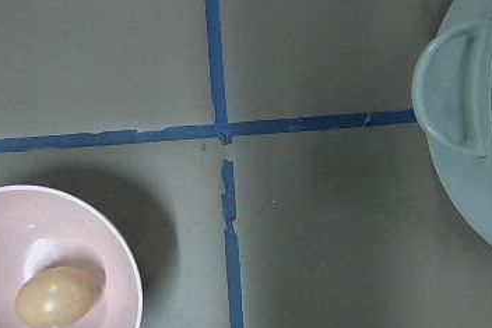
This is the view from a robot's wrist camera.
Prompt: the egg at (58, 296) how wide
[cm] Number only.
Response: 5.2

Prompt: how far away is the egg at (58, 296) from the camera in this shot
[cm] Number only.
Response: 44.9

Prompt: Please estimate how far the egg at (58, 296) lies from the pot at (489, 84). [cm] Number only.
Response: 30.2

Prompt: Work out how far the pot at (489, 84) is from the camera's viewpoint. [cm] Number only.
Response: 33.6

